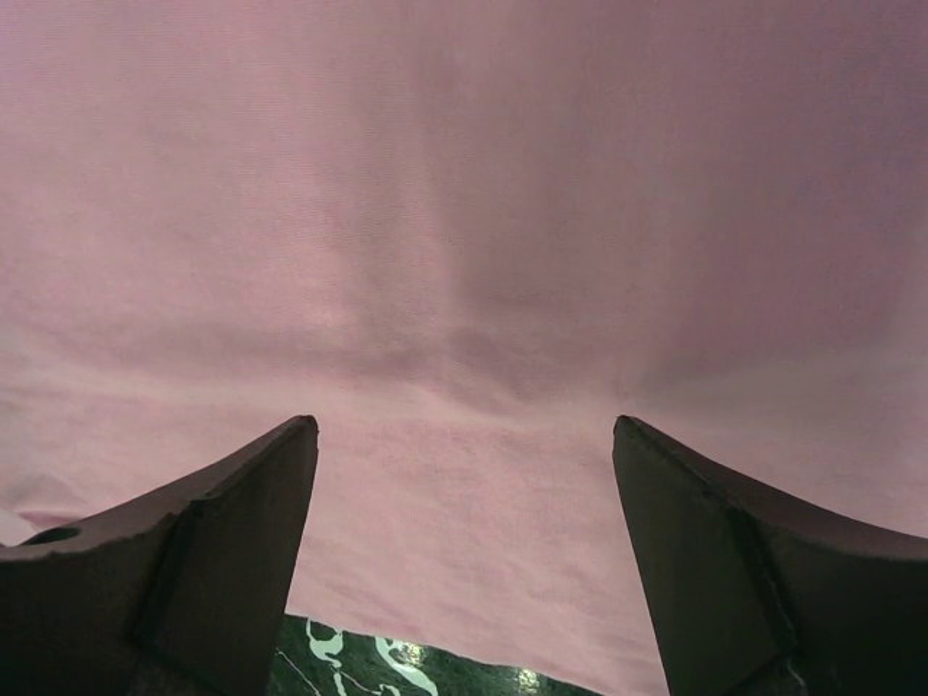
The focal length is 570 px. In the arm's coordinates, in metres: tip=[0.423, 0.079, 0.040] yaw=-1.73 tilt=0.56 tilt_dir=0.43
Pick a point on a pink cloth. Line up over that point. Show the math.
Pink cloth: at (471, 231)
Where the gripper would land: (495, 380)
Error right in the image: about -0.007 m
Error up in the image: about 0.045 m
Image right, in the arm's axes = (cos(yaw), sin(yaw)) = (cos(-1.73), sin(-1.73)) = (-0.159, -0.987)
Image up, in the arm's axes = (-sin(yaw), cos(yaw)) = (0.987, -0.159)
Move = error right * image right + error up * image up = -0.007 * (-0.159, -0.987) + 0.045 * (0.987, -0.159) = (0.046, 0.000) m
New position = tip + move = (0.423, 0.079) + (0.046, 0.000) = (0.469, 0.079) m
Distance to move = sqrt(0.046^2 + 0.000^2) = 0.046 m
Already lined up (within 0.02 m)? 0.046 >= 0.02, so no
